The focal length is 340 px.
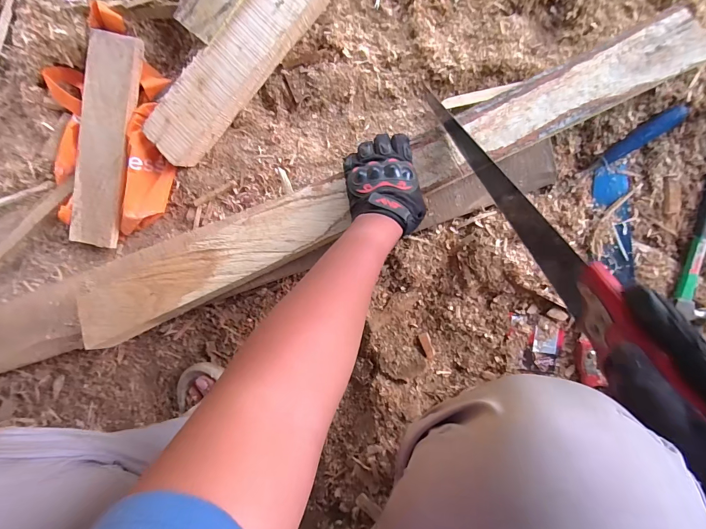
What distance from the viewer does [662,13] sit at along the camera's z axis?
452 mm

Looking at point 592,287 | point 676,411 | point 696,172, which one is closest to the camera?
point 676,411

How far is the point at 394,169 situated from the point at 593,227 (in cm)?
31.9

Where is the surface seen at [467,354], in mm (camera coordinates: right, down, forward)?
(194, 151, 554)

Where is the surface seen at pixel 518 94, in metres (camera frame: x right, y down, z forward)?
(0.228, -0.233, 0.458)

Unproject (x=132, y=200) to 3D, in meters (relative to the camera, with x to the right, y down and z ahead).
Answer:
(-0.388, -0.112, 0.616)

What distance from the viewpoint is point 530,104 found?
0.45 meters

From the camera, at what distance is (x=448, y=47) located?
531 millimetres

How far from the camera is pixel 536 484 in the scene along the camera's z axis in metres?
0.17

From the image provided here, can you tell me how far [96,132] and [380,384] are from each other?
658 mm

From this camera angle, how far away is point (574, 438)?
0.582 ft

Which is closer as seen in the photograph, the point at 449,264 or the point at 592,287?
the point at 592,287

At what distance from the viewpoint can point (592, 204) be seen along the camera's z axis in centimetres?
49.1

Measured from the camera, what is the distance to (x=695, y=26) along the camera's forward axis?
0.43m

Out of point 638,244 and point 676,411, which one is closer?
point 676,411

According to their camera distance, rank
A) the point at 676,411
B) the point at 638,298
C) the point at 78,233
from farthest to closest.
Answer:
the point at 78,233, the point at 638,298, the point at 676,411

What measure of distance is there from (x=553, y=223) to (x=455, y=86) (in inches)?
10.37

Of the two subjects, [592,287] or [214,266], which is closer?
[592,287]

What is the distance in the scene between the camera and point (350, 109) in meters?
0.57

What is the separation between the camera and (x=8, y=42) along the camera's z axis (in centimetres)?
62.9

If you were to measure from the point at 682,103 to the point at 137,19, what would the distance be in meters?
0.85

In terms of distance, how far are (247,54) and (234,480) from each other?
592 millimetres

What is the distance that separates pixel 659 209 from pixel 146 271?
2.545 ft
